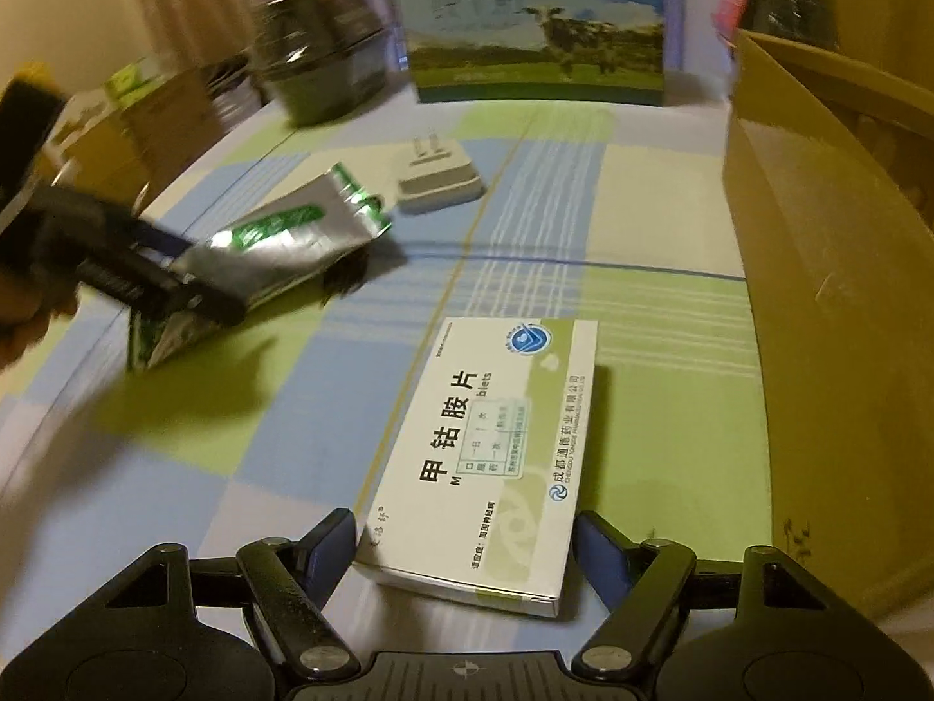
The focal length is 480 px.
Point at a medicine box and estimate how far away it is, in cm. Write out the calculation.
Position in the image: (486, 468)
Edge pixels: (396, 439), (581, 471)
Size in the image = sqrt((581 - 396)^2 + (471 - 439)^2) = 188 px
True size ≈ 6.1 cm
Depth = focal length * true size / size in the image = 480 * 6.1 / 188 = 15.6 cm
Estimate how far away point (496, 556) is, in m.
0.128
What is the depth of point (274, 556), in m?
0.090
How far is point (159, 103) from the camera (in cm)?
85.4
